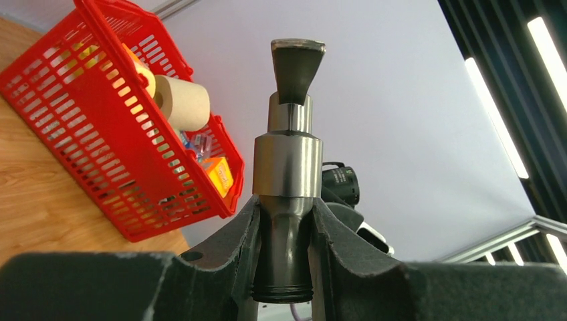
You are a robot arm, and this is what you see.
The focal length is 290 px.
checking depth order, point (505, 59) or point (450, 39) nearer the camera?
point (450, 39)
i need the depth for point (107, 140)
51.4 centimeters
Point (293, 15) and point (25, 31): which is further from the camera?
point (293, 15)
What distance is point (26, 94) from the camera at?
48.7 centimeters
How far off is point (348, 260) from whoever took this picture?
7.0 centimeters
